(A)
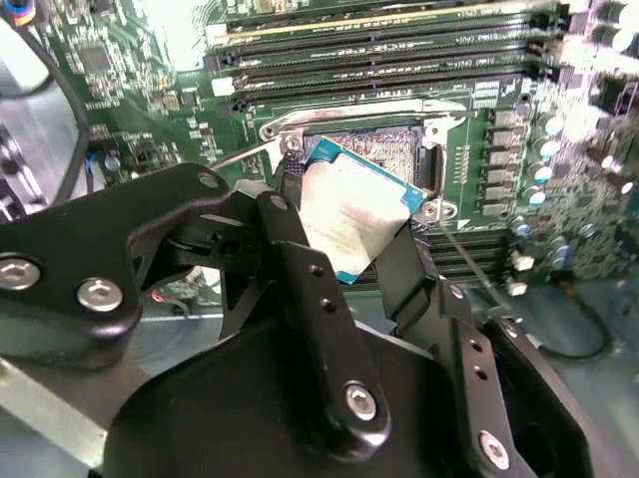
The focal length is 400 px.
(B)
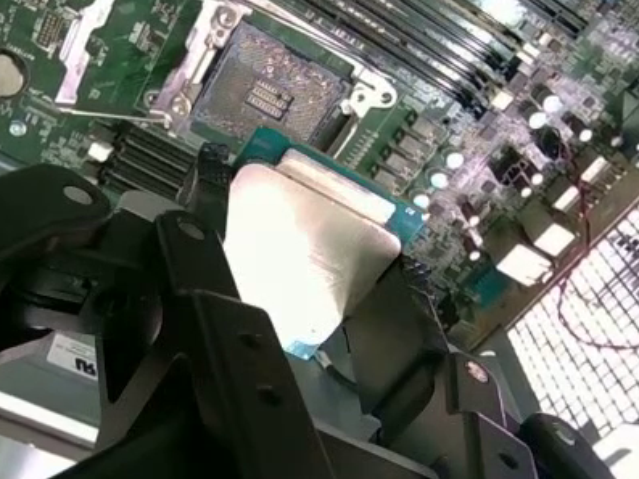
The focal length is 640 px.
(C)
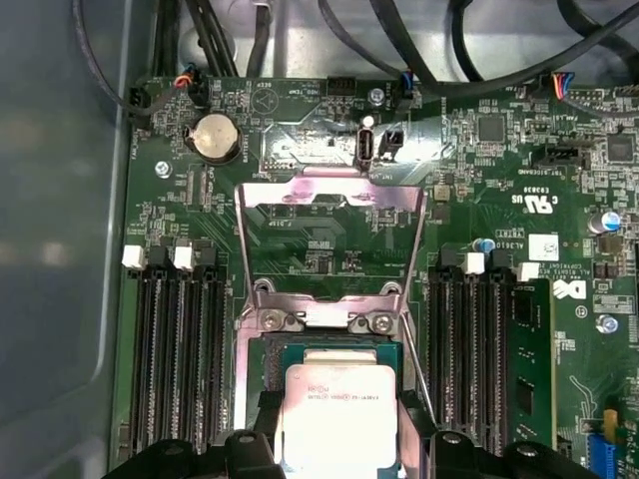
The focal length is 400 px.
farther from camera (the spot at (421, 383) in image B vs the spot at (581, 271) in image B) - The spot at (581, 271) in image B
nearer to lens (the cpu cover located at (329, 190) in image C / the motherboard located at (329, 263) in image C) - The cpu cover
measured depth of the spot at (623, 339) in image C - 17cm
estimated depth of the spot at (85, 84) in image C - 15cm
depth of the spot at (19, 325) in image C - 12cm
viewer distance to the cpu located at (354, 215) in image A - 15cm
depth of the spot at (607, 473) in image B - 11cm
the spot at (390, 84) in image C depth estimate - 18cm
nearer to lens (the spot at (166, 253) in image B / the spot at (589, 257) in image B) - The spot at (166, 253) in image B
